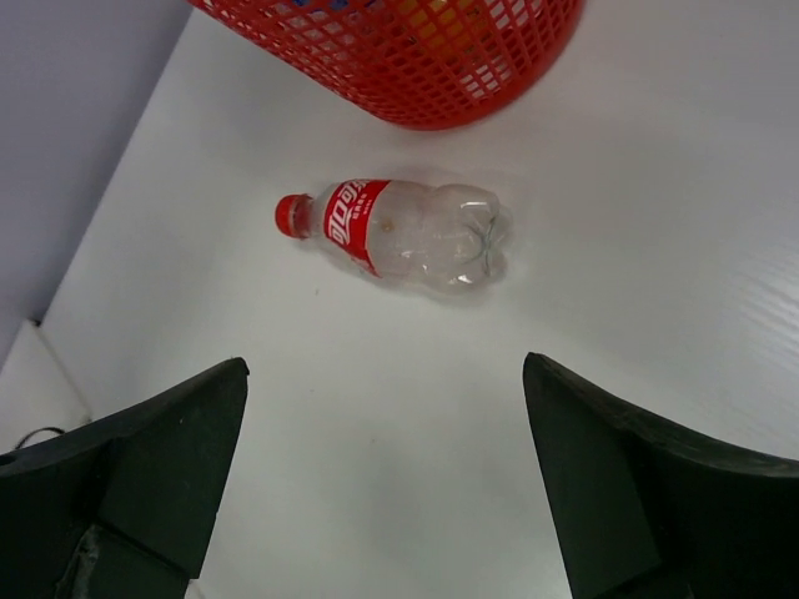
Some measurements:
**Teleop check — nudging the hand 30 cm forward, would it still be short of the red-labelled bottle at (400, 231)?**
no

